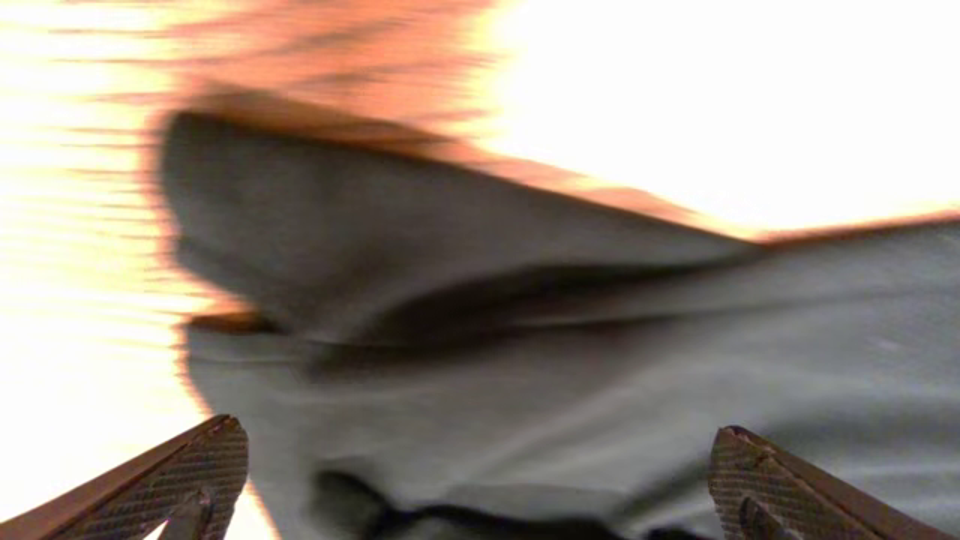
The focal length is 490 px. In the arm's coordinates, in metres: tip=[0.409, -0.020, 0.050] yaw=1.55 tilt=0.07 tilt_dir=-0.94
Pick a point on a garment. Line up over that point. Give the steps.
Garment: at (515, 345)
Spot straight below the gripper: (489, 294)
Gap right in the image ≈ 0.008 m
Gap up in the image ≈ -0.019 m
Image right, in the arm's axes = (cos(yaw), sin(yaw)) = (cos(1.55), sin(1.55)) = (0.021, 1.000)
Image up, in the arm's axes = (-sin(yaw), cos(yaw)) = (-1.000, 0.021)
Move = gap right × image right + gap up × image up = 0.008 × (0.021, 1.000) + (-0.019) × (-1.000, 0.021) = (0.019, 0.008) m
New position = tip + move = (0.409, -0.020) + (0.019, 0.008) = (0.428, -0.012) m
Length of the move = √(0.019² + 0.008²) = 0.021 m
Lined up before moving (within 0.02 m)? 0.021 ≥ 0.02, so no
